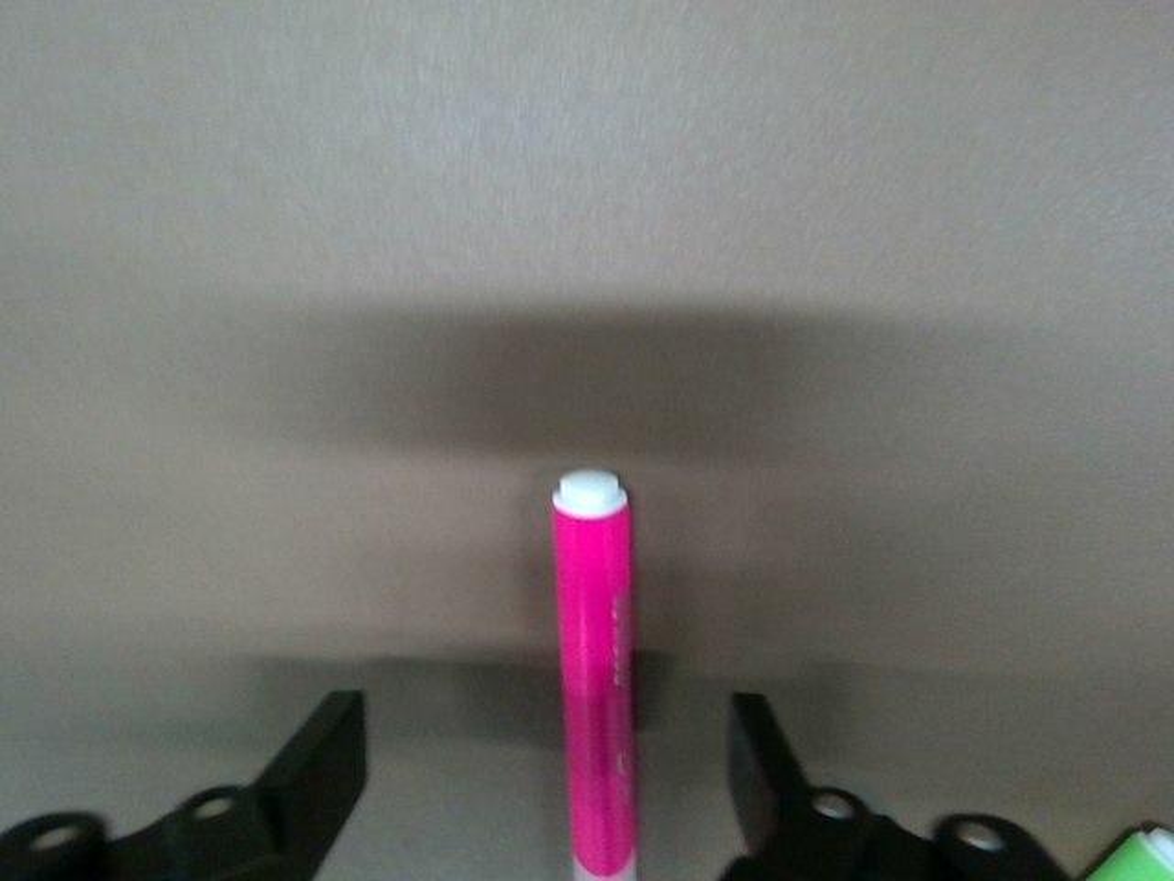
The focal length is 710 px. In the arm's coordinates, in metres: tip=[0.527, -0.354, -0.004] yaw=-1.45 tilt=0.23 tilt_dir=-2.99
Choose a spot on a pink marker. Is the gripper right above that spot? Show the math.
Pink marker: at (597, 685)
Where the gripper would land: (548, 709)
Gap right in the picture ~ 0.012 m
Gap up in the picture ~ 0.014 m
Picture right, in the arm's axes = (cos(yaw), sin(yaw)) = (cos(-1.45), sin(-1.45)) = (0.121, -0.993)
Picture up, in the arm's axes = (-sin(yaw), cos(yaw)) = (0.993, 0.121)
Move = gap right * picture right + gap up * picture up = 0.012 * (0.121, -0.993) + 0.014 * (0.993, 0.121) = (0.015, -0.010) m
Goal = tip + move = (0.527, -0.354) + (0.015, -0.010) = (0.542, -0.364) m
Distance to move = sqrt(0.015**2 + (-0.010)**2) = 0.018 m
Lined up (within 0.02 m)? 0.018 < 0.02, so yes
